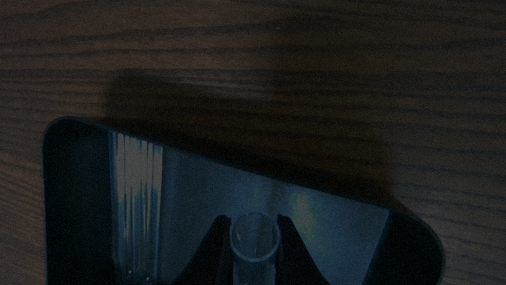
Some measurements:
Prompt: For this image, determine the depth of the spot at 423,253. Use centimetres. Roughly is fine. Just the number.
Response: 11

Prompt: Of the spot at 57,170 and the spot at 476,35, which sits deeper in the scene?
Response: spot at 57,170

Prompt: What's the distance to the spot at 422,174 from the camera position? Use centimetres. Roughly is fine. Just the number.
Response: 13

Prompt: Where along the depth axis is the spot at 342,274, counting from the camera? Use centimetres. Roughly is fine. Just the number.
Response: 15

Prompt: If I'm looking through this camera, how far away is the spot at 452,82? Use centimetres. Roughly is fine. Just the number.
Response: 12

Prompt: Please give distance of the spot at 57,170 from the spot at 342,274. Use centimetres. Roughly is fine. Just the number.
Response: 16

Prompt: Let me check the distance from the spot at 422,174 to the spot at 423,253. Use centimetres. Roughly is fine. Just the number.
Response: 4

